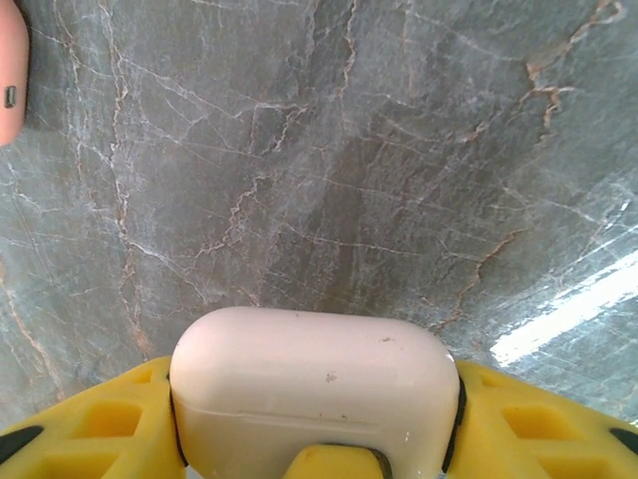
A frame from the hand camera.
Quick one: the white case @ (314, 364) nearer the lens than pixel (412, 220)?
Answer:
Yes
